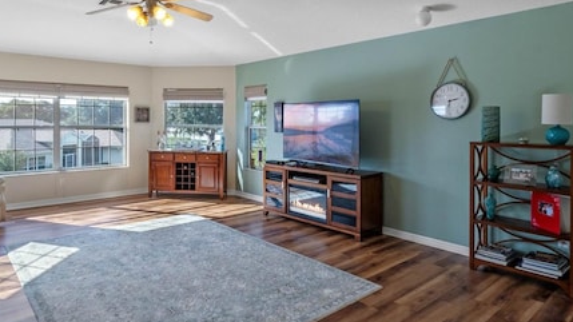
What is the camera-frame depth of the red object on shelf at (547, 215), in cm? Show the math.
Edge pixels: (545, 191), (546, 232)
True span across the view ≈ 35.3 cm
Apparent span = √((546 − 545)² + (232 − 191)²) = 41 px
Focal length ≈ 370 px
Depth = focal length × true span ÷ apparent span = 370 × 35.3 ÷ 41 = 318.6 cm
